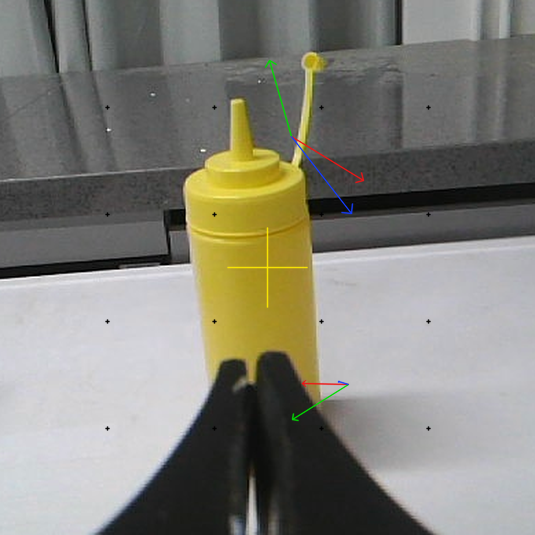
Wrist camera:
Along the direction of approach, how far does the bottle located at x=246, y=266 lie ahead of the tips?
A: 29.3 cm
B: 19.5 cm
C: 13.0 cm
B
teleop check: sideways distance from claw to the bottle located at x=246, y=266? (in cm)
0.7 cm to the left
